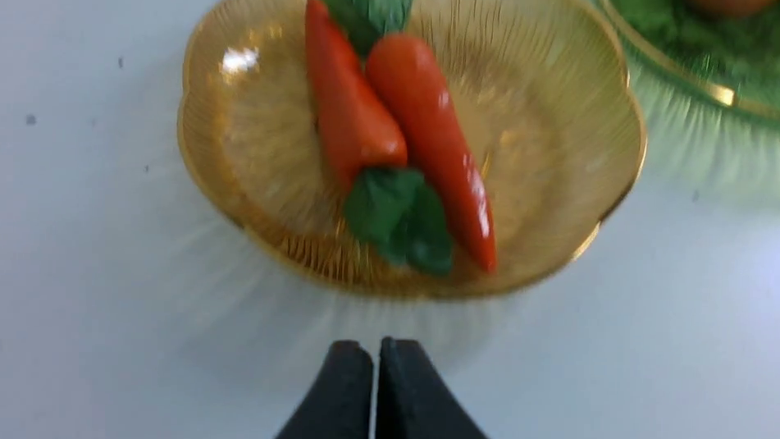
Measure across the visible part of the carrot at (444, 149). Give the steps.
Real span ≈ 2.4 cm
Opposite edges: (415, 165), (464, 139)
Apparent span = sqrt((464 - 415)^2 + (165 - 139)^2) = 55 px
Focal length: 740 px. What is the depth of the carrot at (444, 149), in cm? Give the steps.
Depth = focal length * real span / apparent span = 740 * 2.4 / 55 = 32.3 cm
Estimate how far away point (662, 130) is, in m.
0.409
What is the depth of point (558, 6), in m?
0.394
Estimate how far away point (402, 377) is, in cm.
10.1
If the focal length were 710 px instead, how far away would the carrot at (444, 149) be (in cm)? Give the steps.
Depth = focal length * real span / apparent span = 710 * 2.4 / 55 = 31.0 cm
